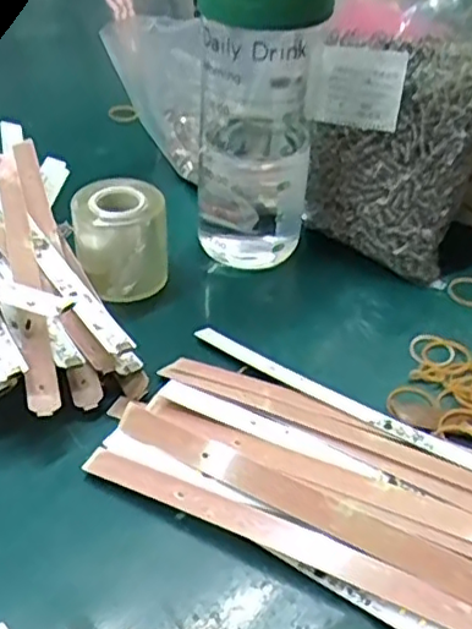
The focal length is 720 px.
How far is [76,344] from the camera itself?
441mm

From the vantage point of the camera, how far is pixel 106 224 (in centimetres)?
49.2

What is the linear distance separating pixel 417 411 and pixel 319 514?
0.374 ft

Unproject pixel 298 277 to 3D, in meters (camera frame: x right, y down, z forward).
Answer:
(0.048, -0.028, 0.559)

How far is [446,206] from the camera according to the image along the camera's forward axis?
1.771ft

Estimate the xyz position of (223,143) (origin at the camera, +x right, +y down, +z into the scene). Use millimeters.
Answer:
(-9, -123, 531)

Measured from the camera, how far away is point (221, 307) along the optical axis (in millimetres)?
552

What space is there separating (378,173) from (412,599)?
31.6 cm

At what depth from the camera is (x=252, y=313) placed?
0.55 m

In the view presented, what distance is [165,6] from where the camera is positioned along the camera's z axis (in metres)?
0.63

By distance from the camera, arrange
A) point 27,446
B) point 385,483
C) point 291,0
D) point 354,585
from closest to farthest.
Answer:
point 354,585 → point 385,483 → point 27,446 → point 291,0

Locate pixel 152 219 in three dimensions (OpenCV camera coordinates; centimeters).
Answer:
(-5.7, -6.5, 50.0)

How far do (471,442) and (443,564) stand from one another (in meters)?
0.10

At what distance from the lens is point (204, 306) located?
0.55m

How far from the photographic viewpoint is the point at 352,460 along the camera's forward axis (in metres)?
0.39

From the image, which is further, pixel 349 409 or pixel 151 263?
pixel 151 263

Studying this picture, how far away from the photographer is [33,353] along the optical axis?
0.42m

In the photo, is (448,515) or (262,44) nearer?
(448,515)

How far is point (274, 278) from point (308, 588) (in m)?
0.27

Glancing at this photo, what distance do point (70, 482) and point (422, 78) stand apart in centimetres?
37.3

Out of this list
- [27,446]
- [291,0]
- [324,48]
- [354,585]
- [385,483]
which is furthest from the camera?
[324,48]

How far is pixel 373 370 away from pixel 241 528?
0.548ft
